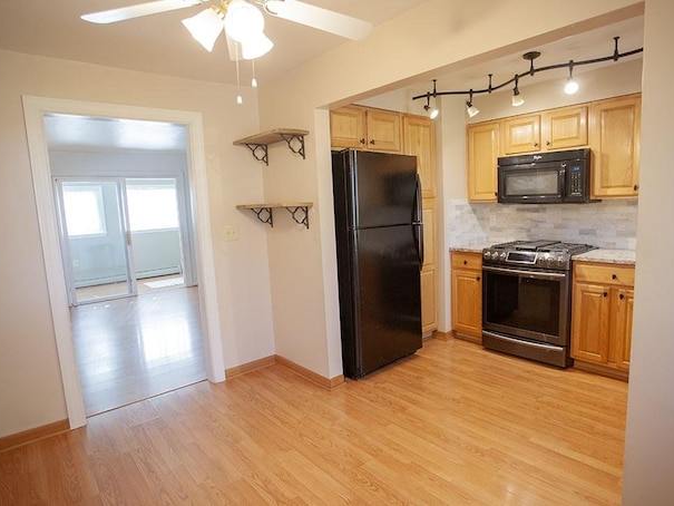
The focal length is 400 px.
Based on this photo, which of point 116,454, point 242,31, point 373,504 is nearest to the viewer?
point 242,31

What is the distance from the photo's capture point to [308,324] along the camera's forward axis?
3091 millimetres

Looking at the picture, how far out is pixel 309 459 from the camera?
7.14ft

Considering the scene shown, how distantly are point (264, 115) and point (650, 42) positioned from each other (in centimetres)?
254

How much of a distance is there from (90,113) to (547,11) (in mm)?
2592

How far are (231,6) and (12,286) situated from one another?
2207 millimetres

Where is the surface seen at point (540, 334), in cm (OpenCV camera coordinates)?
(164, 66, 321)

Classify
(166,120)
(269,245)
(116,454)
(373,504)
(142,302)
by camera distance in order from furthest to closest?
(142,302) > (269,245) > (166,120) > (116,454) > (373,504)

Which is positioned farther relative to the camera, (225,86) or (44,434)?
(225,86)

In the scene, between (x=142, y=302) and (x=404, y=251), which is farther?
(x=142, y=302)

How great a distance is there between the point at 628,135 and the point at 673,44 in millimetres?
1974

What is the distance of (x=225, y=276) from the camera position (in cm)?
318

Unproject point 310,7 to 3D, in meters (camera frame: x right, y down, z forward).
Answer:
(-0.08, -0.77, 1.26)

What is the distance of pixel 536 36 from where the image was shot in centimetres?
159

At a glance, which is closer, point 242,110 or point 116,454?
point 116,454

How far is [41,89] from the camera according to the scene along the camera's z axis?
240 centimetres

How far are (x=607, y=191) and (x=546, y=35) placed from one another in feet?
6.54

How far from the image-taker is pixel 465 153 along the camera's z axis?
3.89 m

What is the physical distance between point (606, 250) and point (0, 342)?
4.27 meters

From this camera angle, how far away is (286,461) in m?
2.17

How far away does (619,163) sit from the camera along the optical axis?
9.81 feet

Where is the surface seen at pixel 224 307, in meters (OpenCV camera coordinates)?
(-0.89, 0.43, 3.19)

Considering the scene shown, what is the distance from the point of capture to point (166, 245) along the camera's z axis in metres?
8.43
